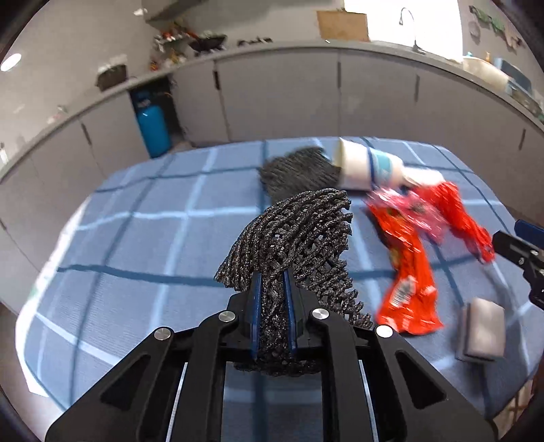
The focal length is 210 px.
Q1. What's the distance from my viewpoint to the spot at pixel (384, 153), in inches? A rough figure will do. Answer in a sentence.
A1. The camera sees the spot at pixel (384, 153) at a depth of 9 inches.

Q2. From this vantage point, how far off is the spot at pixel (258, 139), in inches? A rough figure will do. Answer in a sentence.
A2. The spot at pixel (258, 139) is at a depth of 56 inches.

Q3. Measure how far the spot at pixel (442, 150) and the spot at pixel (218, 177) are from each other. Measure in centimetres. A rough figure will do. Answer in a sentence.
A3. In the real scene, the spot at pixel (442, 150) and the spot at pixel (218, 177) are separated by 54 centimetres, point to point.

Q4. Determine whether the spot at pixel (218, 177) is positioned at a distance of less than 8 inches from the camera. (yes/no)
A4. No.

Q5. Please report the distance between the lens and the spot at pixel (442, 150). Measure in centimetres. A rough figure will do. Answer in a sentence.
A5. From the viewpoint of this photo, the spot at pixel (442, 150) is 37 centimetres away.

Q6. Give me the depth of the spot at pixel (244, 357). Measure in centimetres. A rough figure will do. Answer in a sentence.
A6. The distance from the camera to the spot at pixel (244, 357) is 6 centimetres.

